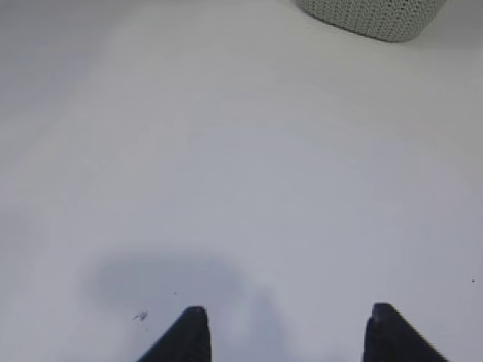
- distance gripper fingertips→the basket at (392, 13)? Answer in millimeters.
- 364 mm
